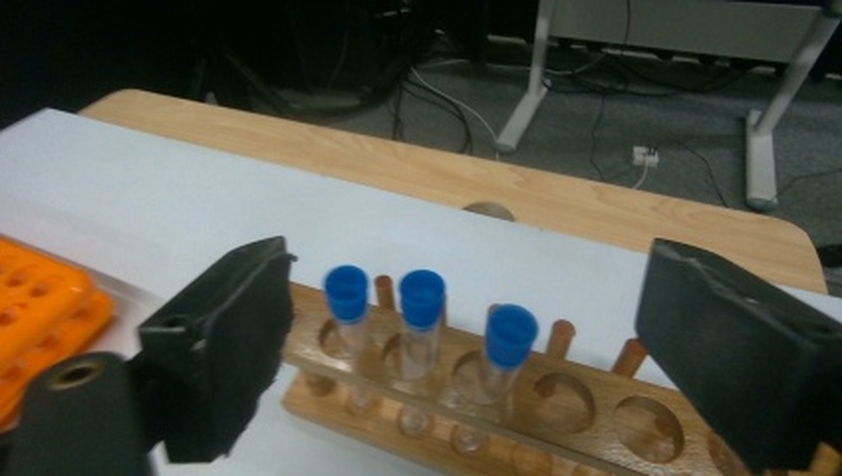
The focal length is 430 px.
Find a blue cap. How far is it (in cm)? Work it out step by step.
Location: (513, 324)
Opposite edges: (495, 362), (522, 307)
Span in the image = sqrt((522 - 495)^2 + (362 - 307)^2) = 61 px
Physical span: about 2.0 cm
Depth = focal length * physical span / span in the image = 430 * 2.0 / 61 = 14.1 cm
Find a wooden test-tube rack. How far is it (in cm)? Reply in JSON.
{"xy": [586, 421], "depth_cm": 15.6}
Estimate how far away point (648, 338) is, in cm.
9.0
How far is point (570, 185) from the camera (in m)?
0.401
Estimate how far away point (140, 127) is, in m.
0.519
